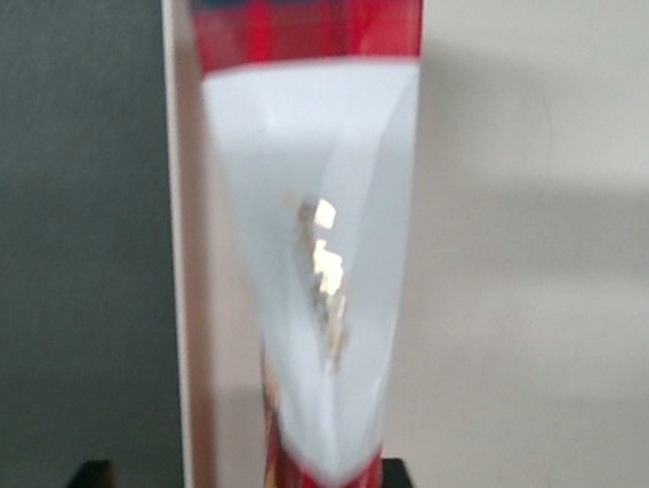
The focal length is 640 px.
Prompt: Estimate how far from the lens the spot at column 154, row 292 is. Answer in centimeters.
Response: 22.6

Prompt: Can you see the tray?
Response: Yes

